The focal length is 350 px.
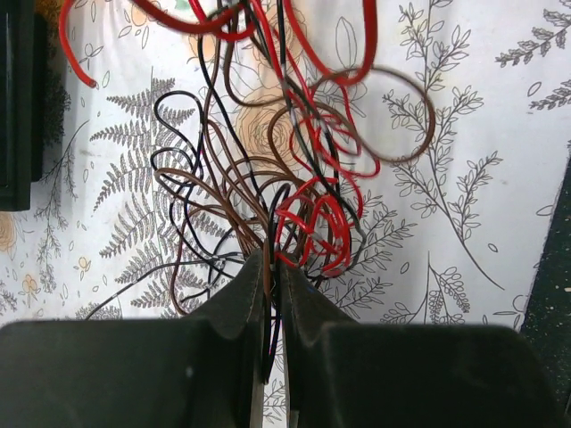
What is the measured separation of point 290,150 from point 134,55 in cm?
10.4

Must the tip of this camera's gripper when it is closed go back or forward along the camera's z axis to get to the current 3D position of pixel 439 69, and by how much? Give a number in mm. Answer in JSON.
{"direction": "back", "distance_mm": 19}

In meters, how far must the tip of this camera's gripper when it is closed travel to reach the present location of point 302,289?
0.05

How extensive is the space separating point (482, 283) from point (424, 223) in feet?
0.10

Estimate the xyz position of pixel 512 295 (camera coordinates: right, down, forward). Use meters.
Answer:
(0.090, 0.030, 0.133)

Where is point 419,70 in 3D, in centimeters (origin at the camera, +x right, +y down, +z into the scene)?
(5.4, -5.6, 13.3)

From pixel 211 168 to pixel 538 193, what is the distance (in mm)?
139

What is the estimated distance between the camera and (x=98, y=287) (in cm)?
22.8

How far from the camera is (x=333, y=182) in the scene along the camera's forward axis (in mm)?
149

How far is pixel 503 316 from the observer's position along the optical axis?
0.443ft

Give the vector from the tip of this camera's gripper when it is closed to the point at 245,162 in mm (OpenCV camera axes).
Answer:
(-14, -44, 20)

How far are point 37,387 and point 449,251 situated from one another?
0.14 metres

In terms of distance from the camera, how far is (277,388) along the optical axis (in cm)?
18.4

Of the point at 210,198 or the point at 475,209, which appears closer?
the point at 475,209

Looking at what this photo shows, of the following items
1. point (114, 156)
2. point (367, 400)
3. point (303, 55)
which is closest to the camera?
point (367, 400)

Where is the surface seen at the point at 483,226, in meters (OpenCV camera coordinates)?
(0.078, 0.003, 0.133)

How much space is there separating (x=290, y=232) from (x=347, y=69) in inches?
2.83

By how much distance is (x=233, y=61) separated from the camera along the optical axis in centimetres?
16.3

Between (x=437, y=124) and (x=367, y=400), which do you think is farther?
(x=437, y=124)

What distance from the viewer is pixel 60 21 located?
0.654 ft

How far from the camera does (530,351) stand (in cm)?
3.3

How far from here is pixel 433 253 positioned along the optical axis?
14.2 centimetres

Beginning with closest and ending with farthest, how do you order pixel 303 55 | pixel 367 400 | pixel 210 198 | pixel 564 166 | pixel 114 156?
1. pixel 367 400
2. pixel 564 166
3. pixel 303 55
4. pixel 210 198
5. pixel 114 156

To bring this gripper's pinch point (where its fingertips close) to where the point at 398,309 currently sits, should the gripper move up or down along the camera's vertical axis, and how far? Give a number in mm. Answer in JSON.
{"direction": "down", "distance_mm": 22}

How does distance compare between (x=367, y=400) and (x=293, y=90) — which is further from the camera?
(x=293, y=90)

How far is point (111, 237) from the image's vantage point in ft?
0.71

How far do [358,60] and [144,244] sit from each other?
0.15 metres
